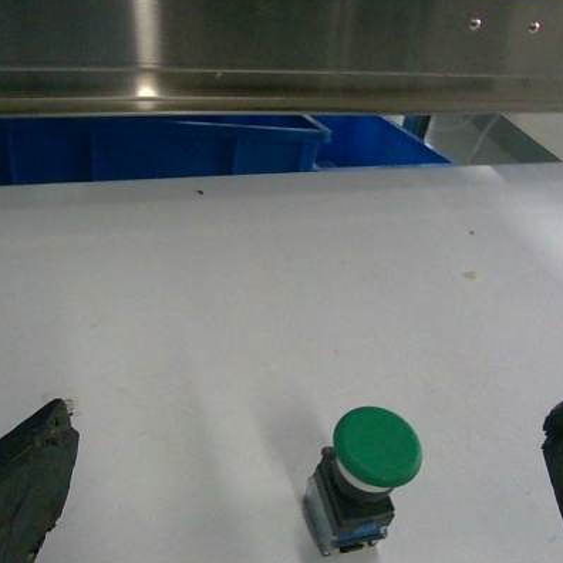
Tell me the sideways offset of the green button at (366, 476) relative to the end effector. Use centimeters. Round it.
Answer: 3 cm right
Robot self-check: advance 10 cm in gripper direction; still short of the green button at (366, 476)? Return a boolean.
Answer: false
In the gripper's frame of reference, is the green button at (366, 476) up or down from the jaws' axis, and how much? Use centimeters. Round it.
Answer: 10 cm down
